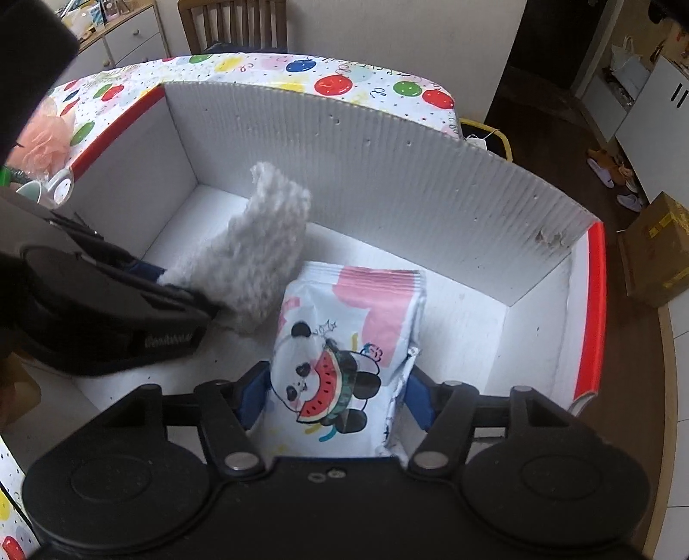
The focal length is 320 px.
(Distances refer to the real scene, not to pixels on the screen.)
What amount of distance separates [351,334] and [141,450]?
96 mm

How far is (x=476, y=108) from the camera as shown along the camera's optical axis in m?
0.99

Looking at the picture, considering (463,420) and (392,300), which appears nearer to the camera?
(463,420)

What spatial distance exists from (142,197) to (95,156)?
0.194 ft

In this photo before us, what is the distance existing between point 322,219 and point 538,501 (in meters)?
0.22

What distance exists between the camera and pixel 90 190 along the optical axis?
0.15 metres

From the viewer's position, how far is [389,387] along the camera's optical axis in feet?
0.42

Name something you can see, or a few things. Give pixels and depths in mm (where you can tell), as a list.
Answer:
- cloth (258, 250): 159 mm
- pink mesh puff (43, 142)
- panda-print tissue pack (344, 336): 135 mm

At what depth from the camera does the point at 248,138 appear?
0.18m

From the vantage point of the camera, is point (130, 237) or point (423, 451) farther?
point (130, 237)

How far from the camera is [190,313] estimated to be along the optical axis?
122 mm

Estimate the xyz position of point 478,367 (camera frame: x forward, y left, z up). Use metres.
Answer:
(0.196, -0.094, -0.049)

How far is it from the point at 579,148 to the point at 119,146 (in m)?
2.35

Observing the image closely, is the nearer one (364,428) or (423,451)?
(423,451)

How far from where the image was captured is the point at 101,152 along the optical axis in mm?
143

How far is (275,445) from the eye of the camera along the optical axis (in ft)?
0.43

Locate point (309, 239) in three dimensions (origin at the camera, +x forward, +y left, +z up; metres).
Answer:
(0.233, 0.020, 0.040)

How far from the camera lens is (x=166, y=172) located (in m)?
0.21
